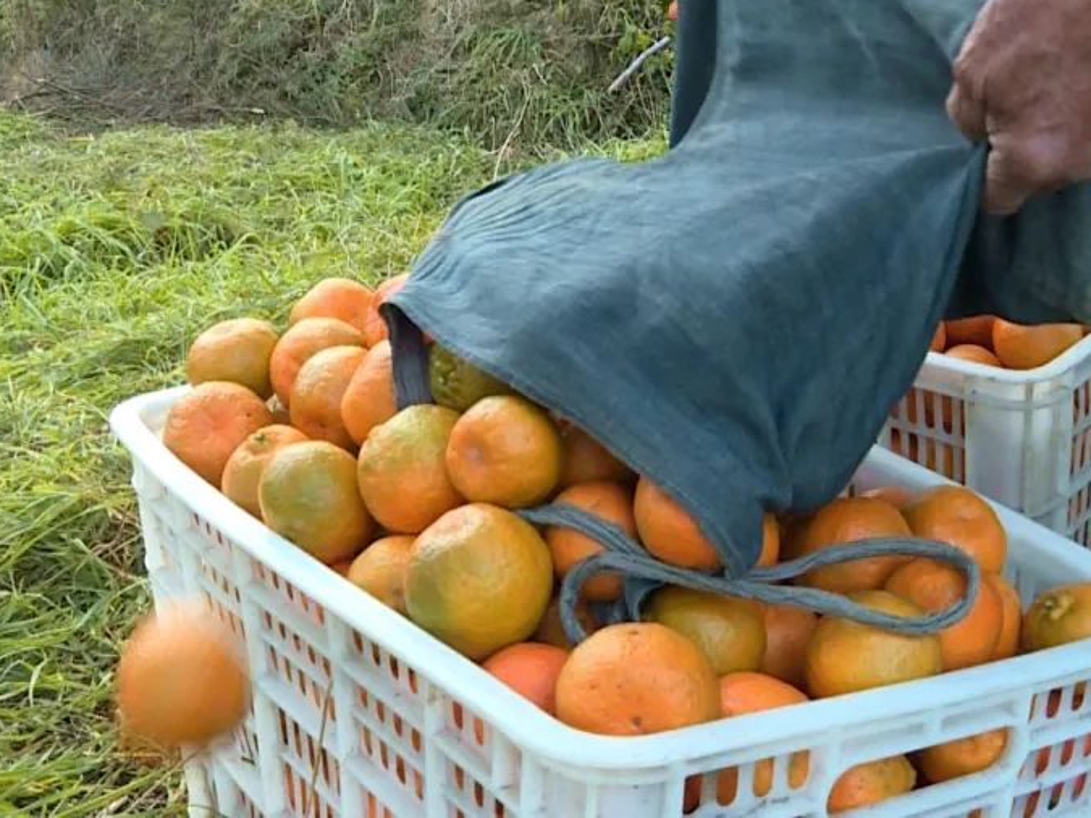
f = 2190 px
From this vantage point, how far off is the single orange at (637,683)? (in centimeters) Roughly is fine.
109

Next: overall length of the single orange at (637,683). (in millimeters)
82

